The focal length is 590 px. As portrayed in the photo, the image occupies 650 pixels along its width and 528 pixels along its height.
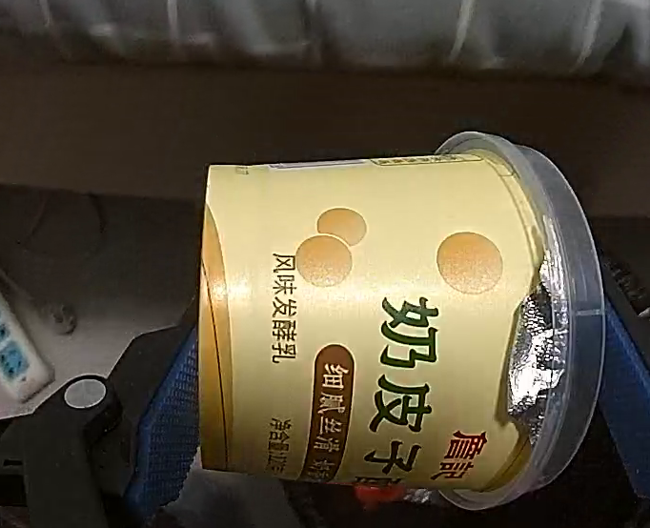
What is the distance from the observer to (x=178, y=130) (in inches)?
11.36

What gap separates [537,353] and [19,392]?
0.62 m

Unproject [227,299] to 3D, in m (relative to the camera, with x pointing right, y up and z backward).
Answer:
(-0.016, -0.006, -0.094)

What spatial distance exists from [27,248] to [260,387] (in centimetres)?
63.9

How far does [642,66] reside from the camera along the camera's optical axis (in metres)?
0.19

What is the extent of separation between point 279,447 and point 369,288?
0.03 m

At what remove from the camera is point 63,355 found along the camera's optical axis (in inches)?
23.96

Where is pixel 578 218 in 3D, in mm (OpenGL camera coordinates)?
(46, 7, -100)

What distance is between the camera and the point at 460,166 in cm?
11.0

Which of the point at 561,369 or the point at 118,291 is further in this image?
the point at 118,291

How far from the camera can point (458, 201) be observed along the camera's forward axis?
0.10m

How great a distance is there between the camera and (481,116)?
0.859ft

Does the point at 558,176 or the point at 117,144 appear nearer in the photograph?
the point at 558,176

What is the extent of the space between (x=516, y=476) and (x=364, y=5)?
0.14 meters

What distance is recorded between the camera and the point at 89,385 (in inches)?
3.34

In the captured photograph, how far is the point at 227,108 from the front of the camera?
263 millimetres

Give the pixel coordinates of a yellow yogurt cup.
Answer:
(390, 318)

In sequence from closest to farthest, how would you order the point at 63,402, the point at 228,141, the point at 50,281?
the point at 63,402 → the point at 228,141 → the point at 50,281
